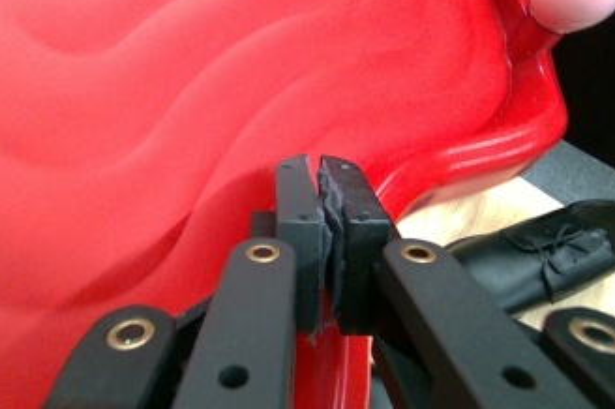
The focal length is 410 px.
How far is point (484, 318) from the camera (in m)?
0.057
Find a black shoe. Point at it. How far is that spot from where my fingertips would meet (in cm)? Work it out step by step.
Where the fingertips would meet: at (310, 191), depth ≈ 11.2 cm
Black shoe: at (537, 261), depth ≈ 40.7 cm
Ahead = object depth - fingertip depth = 40.7 - 11.2 = 29.5 cm
Right of the fingertips ≈ 25.5 cm
Down from the fingertips ≈ 7.6 cm
Total distance = √(ahead² + right² + down²) = √(29.5² + 25.5² + 7.6²) = 39.7 cm
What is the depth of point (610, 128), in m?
1.223
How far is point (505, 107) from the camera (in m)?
0.164
